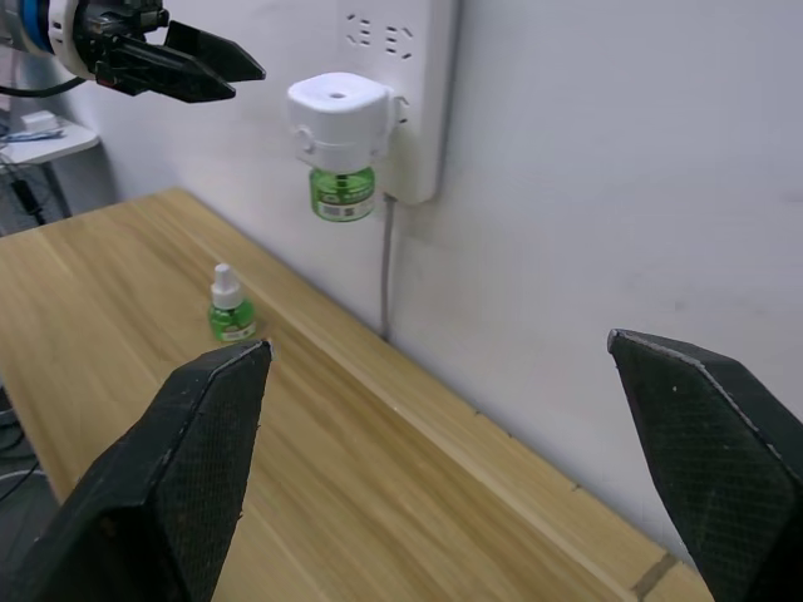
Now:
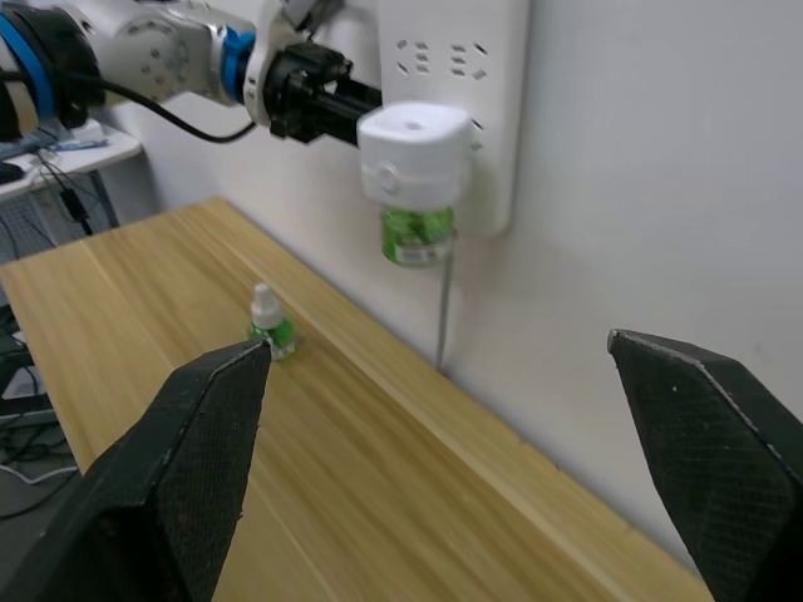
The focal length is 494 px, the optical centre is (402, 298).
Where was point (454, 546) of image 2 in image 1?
[409, 506]
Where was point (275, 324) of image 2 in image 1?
[235, 305]
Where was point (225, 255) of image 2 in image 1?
[185, 242]
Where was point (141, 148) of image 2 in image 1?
[98, 141]
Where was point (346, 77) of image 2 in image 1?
moved
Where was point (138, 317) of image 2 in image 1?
[95, 302]
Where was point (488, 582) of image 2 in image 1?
[441, 538]
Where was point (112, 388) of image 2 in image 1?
[68, 369]
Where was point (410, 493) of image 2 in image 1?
[368, 460]
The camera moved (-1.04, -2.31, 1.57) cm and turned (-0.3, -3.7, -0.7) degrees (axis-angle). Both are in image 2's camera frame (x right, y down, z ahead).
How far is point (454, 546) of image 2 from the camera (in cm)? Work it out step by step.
Match in image 1: (409, 506)
Lens distortion: small
Corrected for the turn = (409, 506) rotated by (0.3, 3.7, 0.7) degrees = (438, 504)
Parallax in y = 504 - 546 = -42 px
Pixels from centre = 504 - 298 = 206 px
Depth = (focal length * move down - pixels from centre * move ahead) / parallax = (494 * (-2.31) - 206 * 1.57) / (-42) = (-1141.14 - 323.42) / (-42) = -1464.56 / (-42) = 34.9 cm
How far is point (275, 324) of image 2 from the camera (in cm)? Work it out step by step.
Match in image 1: (235, 305)
Lens distortion: small
Corrected for the turn = (235, 305) rotated by (0.3, 3.7, 0.7) degrees = (270, 300)
Parallax in y = 300 - 324 = -24 px
Pixels from centre = 300 - 298 = 2 px
Depth = (focal length * move down - pixels from centre * move ahead) / parallax = (494 * (-2.31) - 2 * 1.57) / (-24) = (-1141.14 - 3.14) / (-24) = -1144.28 / (-24) = 47.7 cm
